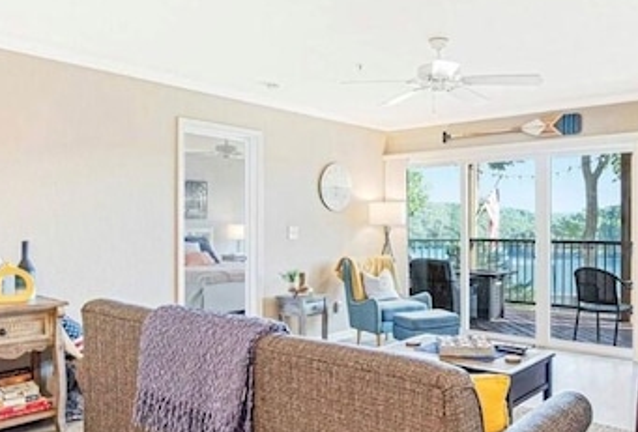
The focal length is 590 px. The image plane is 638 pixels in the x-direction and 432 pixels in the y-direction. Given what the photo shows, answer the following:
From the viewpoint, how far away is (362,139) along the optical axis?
6.72m

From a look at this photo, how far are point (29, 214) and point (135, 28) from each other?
4.60ft

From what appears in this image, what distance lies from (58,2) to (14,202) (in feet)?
4.50

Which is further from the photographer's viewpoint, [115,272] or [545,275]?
[545,275]

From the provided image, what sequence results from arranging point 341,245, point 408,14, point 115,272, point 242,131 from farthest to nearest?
point 341,245, point 242,131, point 115,272, point 408,14

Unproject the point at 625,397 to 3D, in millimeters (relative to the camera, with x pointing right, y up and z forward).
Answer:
(2233, -1317, 4142)

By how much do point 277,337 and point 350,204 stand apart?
185 inches

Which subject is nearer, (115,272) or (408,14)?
(408,14)

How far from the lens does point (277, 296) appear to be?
18.7 feet

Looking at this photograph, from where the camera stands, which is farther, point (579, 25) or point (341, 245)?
point (341, 245)

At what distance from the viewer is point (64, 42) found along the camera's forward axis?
13.0ft

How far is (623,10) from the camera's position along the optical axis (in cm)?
311

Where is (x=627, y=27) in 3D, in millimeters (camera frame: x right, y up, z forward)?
(1841, 1125, 3381)

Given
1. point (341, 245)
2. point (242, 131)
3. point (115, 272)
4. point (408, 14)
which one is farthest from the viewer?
point (341, 245)

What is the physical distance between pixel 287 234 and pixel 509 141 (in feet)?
8.13

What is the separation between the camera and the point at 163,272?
4788mm

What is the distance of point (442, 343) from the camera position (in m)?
3.64

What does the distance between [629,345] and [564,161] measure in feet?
6.03

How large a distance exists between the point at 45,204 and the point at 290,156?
2.40 meters

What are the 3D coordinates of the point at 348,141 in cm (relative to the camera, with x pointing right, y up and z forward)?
(35, 83, 654)

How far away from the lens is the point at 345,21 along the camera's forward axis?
3.39 meters

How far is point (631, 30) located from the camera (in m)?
3.44

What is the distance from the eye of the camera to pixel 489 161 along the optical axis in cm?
622
